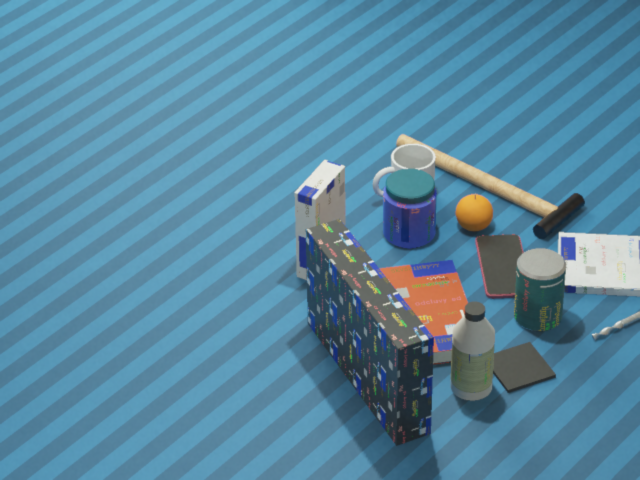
Depth reading at the box near (x=370, y=331)? Answer in feet. Leave out the unit.
=> 9.2
Depth reading at the can near (x=539, y=289)? Answer in feet. Leave out the unit.
=> 9.8
Depth reading at the hammer near (x=508, y=191)? Answer in feet. Leave out the unit.
=> 10.8
Depth reading at the spot at (x=308, y=153)? Answer in feet. Leave out the unit.
=> 11.2
Depth reading at the spot at (x=617, y=73)? Answer in feet. Leave out the unit.
=> 11.8
Depth reading at the tile near (x=521, y=367)? Answer in feet. Leave out the unit.
=> 9.8
Note to self: check how much farther the spot at (x=241, y=95) is from the camera than the spot at (x=461, y=333). Answer in feet. Leave out the unit.
=> 2.2
